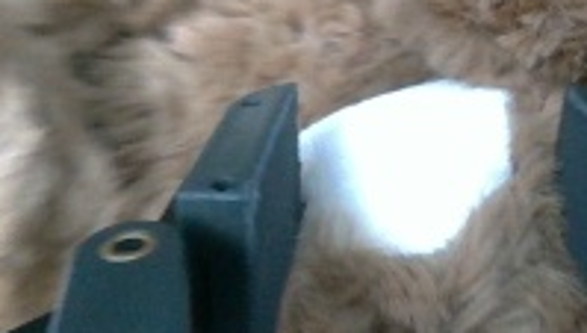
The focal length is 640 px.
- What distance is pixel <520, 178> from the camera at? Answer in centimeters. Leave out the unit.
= 9.6
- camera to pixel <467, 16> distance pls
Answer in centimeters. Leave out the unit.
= 11.4
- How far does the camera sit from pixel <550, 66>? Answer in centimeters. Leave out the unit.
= 10.0
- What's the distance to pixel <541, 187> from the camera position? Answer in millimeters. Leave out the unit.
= 95
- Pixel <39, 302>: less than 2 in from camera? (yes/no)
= no
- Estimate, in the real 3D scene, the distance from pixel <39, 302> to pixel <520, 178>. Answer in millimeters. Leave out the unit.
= 72
